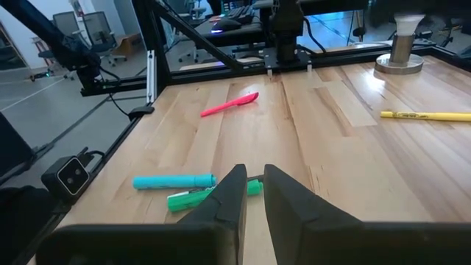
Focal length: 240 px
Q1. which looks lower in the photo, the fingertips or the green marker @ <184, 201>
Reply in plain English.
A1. The green marker @ <184, 201> is lower in the photo.

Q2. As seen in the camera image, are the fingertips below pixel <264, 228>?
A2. No.

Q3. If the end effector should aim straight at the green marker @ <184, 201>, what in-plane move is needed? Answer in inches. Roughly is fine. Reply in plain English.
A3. 3 inches left and 5 inches down should do it.

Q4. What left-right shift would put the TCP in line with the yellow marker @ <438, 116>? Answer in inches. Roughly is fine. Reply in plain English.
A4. Roughly 12 inches right.

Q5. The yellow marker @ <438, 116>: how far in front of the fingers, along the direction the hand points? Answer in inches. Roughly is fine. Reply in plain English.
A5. Close to 10 inches.

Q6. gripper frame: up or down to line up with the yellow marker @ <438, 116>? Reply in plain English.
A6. In gripper coordinates, pointing straight at the yellow marker @ <438, 116> requires the gripper to move down.

